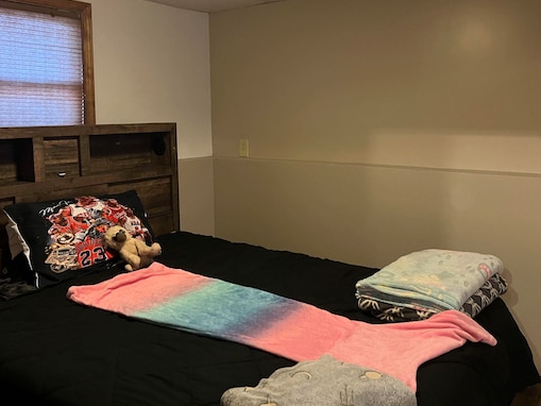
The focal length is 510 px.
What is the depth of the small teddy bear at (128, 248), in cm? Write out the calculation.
Opposite edges: (102, 236), (154, 260)
Real span ≈ 26.1 cm
Apparent span = √((154 − 102)² + (260 − 236)²) = 57 px
Distance from the camera = focal length × real span ÷ apparent span = 510 × 26.1 ÷ 57 = 233.5 cm
